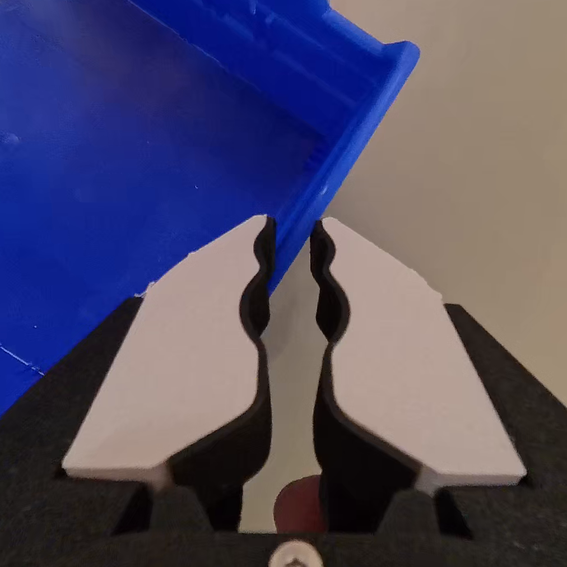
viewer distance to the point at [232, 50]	191 millimeters.
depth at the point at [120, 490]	62 millimeters.
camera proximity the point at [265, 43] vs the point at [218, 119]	The point at [265, 43].
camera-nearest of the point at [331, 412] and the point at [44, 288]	The point at [331, 412].
